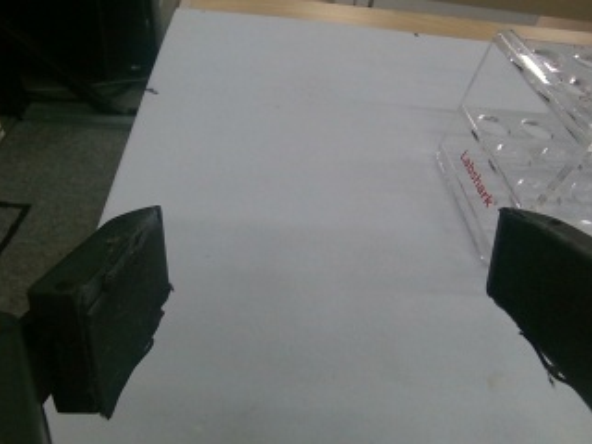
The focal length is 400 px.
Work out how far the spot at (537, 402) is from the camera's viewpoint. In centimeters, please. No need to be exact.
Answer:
15
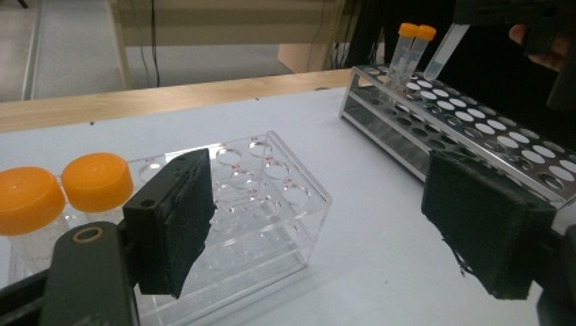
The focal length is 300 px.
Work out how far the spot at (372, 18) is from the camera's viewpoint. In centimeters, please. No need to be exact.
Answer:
139
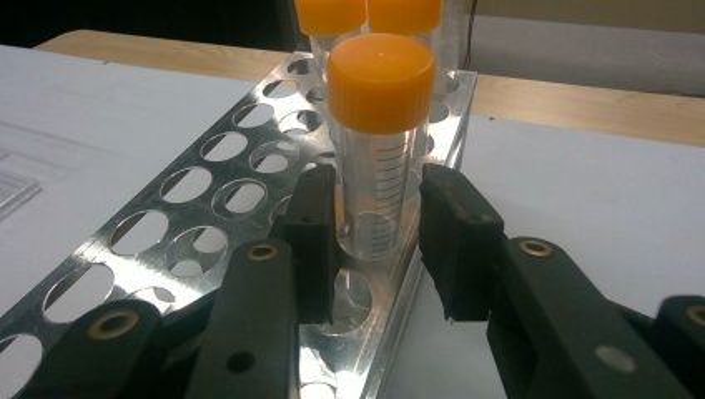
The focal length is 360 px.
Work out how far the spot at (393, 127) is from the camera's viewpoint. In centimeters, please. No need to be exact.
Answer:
6
